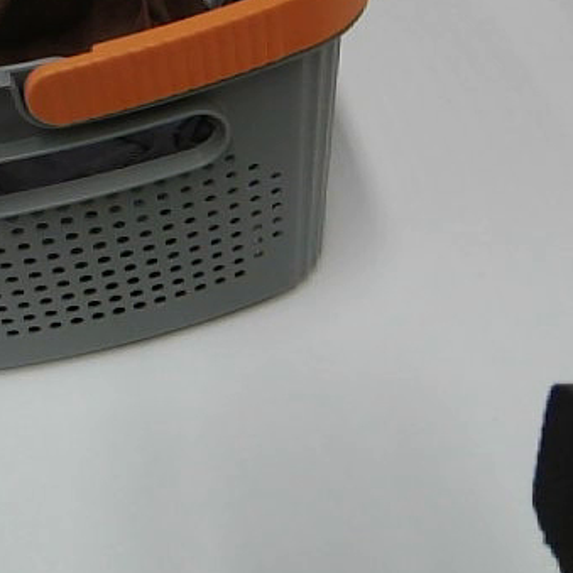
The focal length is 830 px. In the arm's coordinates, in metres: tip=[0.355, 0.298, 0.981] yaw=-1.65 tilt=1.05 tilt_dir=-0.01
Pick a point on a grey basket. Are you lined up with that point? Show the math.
Grey basket: at (191, 44)
Going straight down, the gripper lands: below the image
Offset right in the image ≈ -0.009 m
Offset up in the image ≈ 0.179 m
Image right, in the arm's axes = (cos(yaw), sin(yaw)) = (cos(-1.65), sin(-1.65)) = (-0.079, -0.997)
Image up, in the arm's axes = (-sin(yaw), cos(yaw)) = (0.997, -0.079)
Move = offset right · image right + offset up · image up = -0.009 · (-0.079, -0.997) + 0.179 · (0.997, -0.079) = (0.179, -0.005) m
Goal = tip + move = (0.355, 0.298) + (0.179, -0.005) = (0.534, 0.293) m
Length of the move = √(0.179² + (-0.005)²) = 0.179 m
Lined up (within 0.02 m)? 0.179 ≥ 0.02, so no
